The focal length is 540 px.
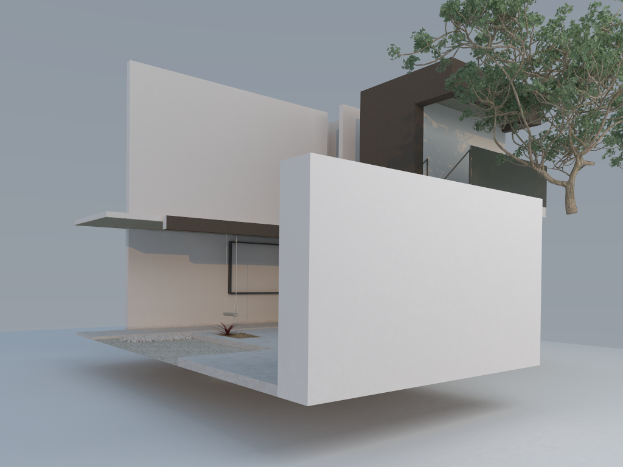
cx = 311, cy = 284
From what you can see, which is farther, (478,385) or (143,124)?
(143,124)

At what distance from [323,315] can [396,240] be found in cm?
127

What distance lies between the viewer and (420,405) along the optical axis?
781 cm

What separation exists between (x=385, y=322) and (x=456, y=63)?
7.91m

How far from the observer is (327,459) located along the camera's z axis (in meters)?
5.44

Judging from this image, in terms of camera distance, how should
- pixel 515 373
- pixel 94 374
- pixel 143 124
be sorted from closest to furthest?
pixel 94 374 < pixel 515 373 < pixel 143 124

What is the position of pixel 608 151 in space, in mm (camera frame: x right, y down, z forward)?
(8340, -3746, 15104)

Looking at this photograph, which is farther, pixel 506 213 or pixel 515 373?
pixel 515 373

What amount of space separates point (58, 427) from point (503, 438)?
5.29 meters

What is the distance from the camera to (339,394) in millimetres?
5247

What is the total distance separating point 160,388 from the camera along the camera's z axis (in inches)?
348

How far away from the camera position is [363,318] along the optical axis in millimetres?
5441

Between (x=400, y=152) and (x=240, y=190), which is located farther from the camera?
(x=240, y=190)

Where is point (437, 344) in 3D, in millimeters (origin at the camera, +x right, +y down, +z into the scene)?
(1454, 694, 6189)

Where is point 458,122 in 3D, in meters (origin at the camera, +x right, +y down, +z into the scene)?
(3.55, -3.91, 12.97)

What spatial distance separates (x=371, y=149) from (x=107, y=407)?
8.59m

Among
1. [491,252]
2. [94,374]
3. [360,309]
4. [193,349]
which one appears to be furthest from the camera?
[94,374]

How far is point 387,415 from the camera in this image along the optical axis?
285 inches

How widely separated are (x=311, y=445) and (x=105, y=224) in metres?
7.11

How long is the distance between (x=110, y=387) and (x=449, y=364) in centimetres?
559

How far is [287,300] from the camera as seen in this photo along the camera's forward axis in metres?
5.25

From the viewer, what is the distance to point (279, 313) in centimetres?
536

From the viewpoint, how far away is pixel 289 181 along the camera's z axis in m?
5.23
